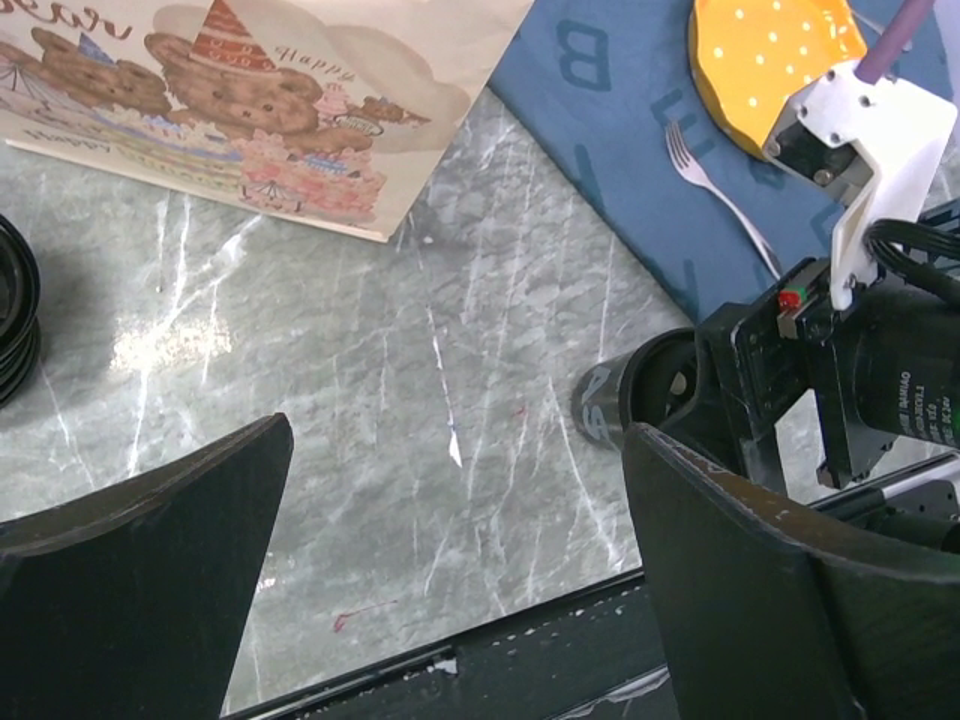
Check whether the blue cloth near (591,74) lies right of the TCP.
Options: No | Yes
Yes
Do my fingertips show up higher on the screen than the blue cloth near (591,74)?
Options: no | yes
no
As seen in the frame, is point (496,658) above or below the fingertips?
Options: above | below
below
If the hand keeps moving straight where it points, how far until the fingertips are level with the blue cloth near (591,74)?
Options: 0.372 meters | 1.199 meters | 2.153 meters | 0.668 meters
0.372 meters
